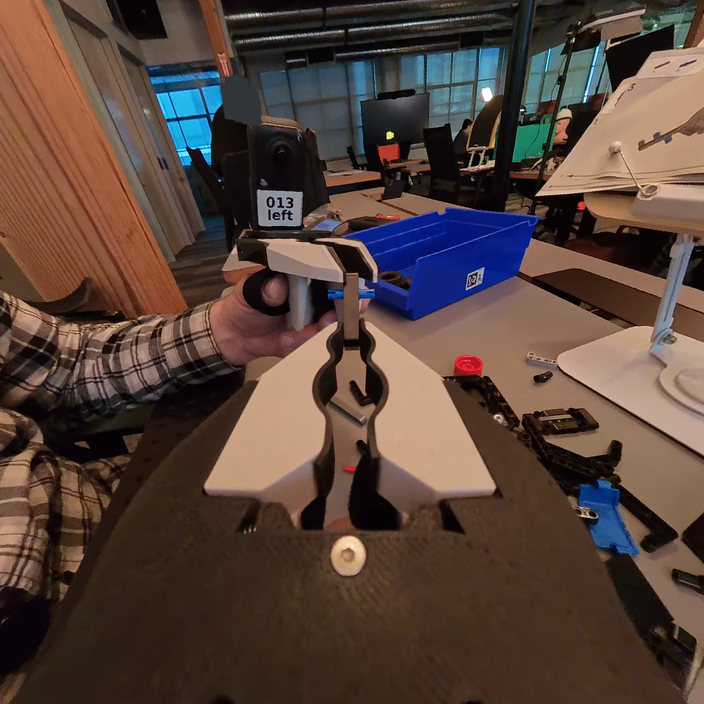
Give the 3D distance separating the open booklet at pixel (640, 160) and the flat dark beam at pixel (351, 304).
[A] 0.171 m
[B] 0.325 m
B
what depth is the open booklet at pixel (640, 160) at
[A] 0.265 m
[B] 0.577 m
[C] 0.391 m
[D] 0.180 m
A
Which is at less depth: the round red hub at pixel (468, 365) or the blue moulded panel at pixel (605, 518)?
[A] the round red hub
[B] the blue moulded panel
B
